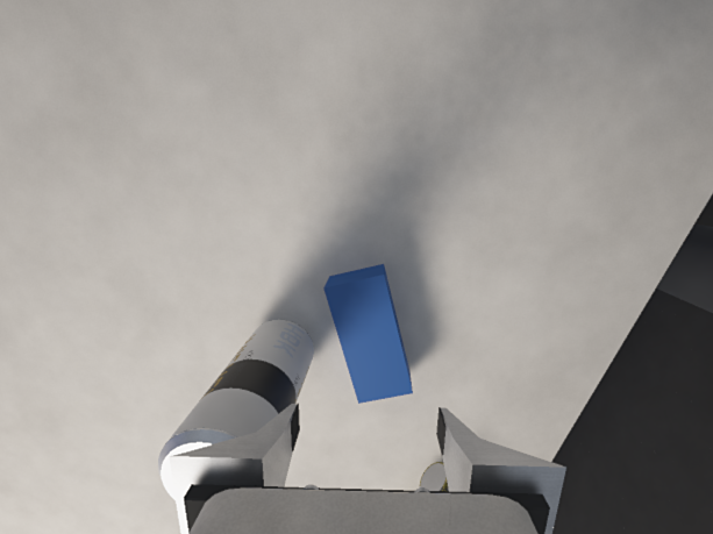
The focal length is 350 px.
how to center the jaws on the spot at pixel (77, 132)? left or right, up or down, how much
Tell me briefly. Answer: Translate 0.207 metres to the left and 0.141 metres up.
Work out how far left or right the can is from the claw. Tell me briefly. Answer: That's 0.068 metres to the left.
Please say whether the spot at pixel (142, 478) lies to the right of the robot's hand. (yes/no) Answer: No
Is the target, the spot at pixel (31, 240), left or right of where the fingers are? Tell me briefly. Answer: Going by the photo, left.
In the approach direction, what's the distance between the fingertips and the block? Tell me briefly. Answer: Approximately 0.096 metres.
